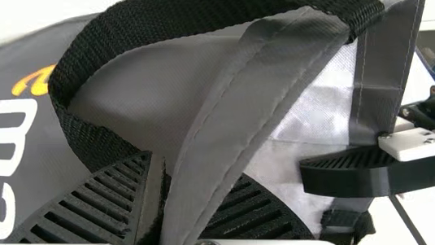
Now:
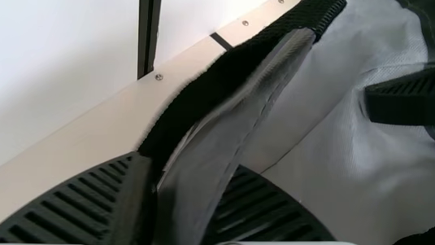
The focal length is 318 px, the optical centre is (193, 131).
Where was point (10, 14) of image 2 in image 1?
out of view
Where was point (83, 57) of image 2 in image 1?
out of view
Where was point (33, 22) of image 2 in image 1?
out of view
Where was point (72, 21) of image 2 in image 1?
out of view
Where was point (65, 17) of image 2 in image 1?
out of view
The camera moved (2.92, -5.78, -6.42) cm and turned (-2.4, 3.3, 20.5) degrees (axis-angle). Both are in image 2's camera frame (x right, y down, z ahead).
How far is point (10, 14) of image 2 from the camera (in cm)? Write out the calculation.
In image 1: out of view, so can't triangulate
Depth ≈ 30.4 cm
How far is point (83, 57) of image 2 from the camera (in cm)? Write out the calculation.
In image 1: out of view, so can't triangulate
Depth ≈ 43.0 cm
